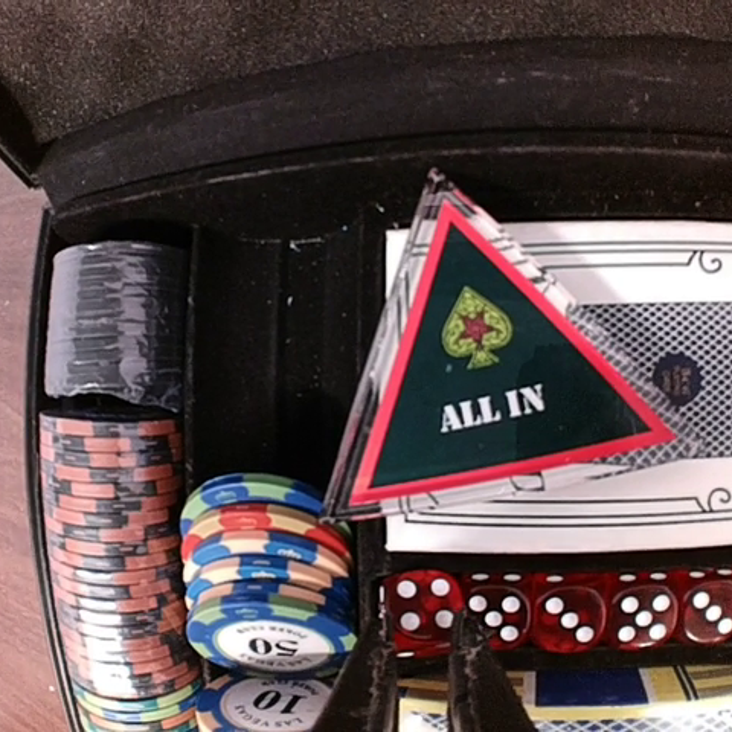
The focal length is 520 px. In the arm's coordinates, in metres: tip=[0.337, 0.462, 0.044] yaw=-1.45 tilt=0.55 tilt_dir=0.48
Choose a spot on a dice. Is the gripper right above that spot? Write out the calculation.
Dice: at (568, 603)
Spot straight below the gripper: (427, 630)
Offset right in the image ≈ 0.029 m
Offset up in the image ≈ 0.005 m
Image right, in the arm's axes = (cos(yaw), sin(yaw)) = (cos(-1.45), sin(-1.45)) = (0.121, -0.993)
Image up, in the arm's axes = (-sin(yaw), cos(yaw)) = (0.993, 0.121)
Move = offset right × image right + offset up × image up = 0.029 × (0.121, -0.993) + 0.005 × (0.993, 0.121) = (0.008, -0.028) m
Goal = tip + move = (0.337, 0.462) + (0.008, -0.028) = (0.345, 0.434) m
Length of the move = √(0.008² + (-0.028)²) = 0.029 m
Lined up (within 0.02 m)? 0.029 ≥ 0.02, so no
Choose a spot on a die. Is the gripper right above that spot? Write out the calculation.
Die: at (642, 613)
Spot straight below the gripper: (427, 630)
Offset right in the image ≈ 0.045 m
Offset up in the image ≈ 0.001 m
Image right, in the arm's axes = (cos(yaw), sin(yaw)) = (cos(-1.45), sin(-1.45)) = (0.121, -0.993)
Image up, in the arm's axes = (-sin(yaw), cos(yaw)) = (0.993, 0.121)
Move = offset right × image right + offset up × image up = 0.045 × (0.121, -0.993) + 0.001 × (0.993, 0.121) = (0.006, -0.045) m
Goal = tip + move = (0.337, 0.462) + (0.006, -0.045) = (0.343, 0.417) m
Length of the move = √(0.006² + (-0.045)²) = 0.045 m
Lined up (within 0.02 m)? 0.045 ≥ 0.02, so no
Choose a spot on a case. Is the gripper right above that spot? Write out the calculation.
Case: at (279, 174)
Spot straight below the gripper: (427, 630)
Offset right in the image ≈ -0.024 m
Offset up in the image ≈ 0.092 m
Image right, in the arm's axes = (cos(yaw), sin(yaw)) = (cos(-1.45), sin(-1.45)) = (0.121, -0.993)
Image up, in the arm's axes = (-sin(yaw), cos(yaw)) = (0.993, 0.121)
Move = offset right × image right + offset up × image up = -0.024 × (0.121, -0.993) + 0.092 × (0.993, 0.121) = (0.088, 0.035) m
Goal = tip + move = (0.337, 0.462) + (0.088, 0.035) = (0.425, 0.497) m
Length of the move = √(0.088² + 0.035²) = 0.095 m
Lined up (within 0.02 m)? 0.095 ≥ 0.02, so no
